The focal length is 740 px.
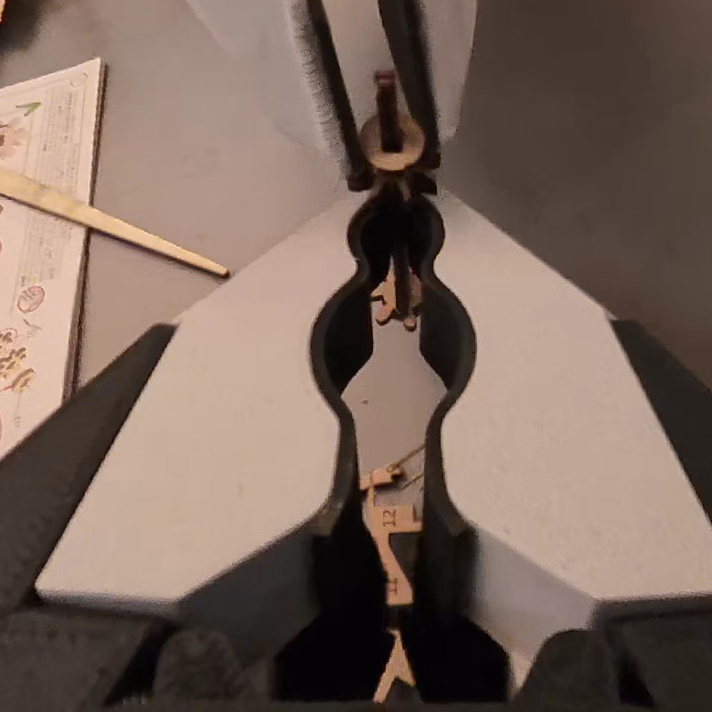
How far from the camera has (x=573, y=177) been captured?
0.635ft

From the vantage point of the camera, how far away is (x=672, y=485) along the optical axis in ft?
0.244

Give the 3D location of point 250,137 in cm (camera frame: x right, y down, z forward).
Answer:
(-3.3, -7.1, 23.0)

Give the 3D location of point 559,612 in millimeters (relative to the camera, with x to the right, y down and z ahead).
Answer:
(18, 22, 68)

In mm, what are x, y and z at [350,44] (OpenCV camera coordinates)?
(-1, -105, 234)

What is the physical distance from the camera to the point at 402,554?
0.168 metres

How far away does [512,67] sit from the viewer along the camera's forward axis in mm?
214

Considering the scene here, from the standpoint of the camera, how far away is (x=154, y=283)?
0.714 feet

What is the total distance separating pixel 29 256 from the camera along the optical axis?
0.764 ft

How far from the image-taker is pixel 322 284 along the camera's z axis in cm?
10.3

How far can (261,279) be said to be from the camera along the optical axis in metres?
0.105

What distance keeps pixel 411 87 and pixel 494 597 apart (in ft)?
0.235

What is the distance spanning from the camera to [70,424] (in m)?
0.086
